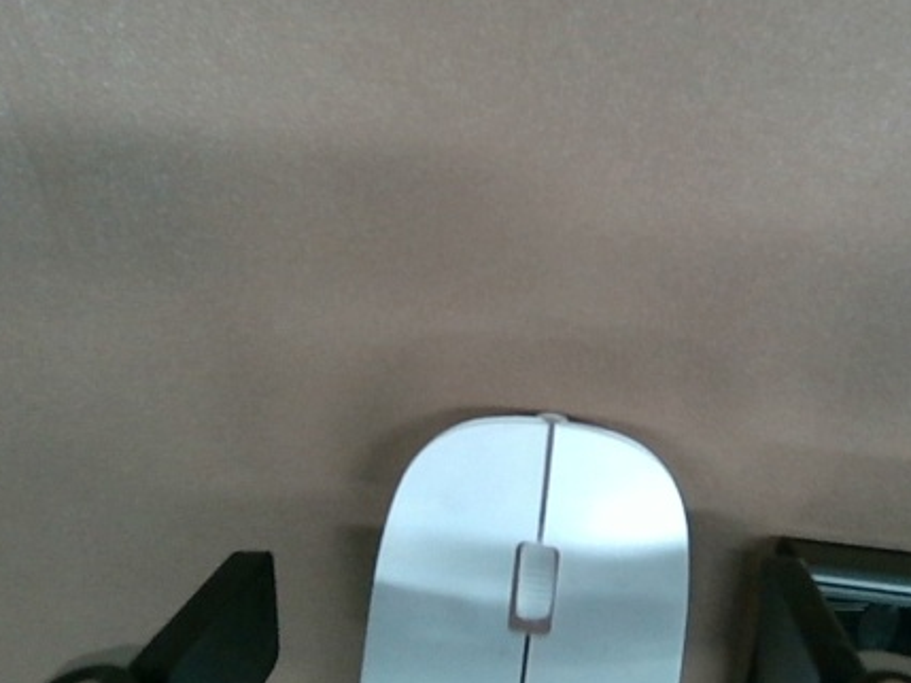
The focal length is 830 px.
To get my fingers lined up with the mouse at (521, 607), which way and how far do I move sideways? Answer: 0.002 m to the right.
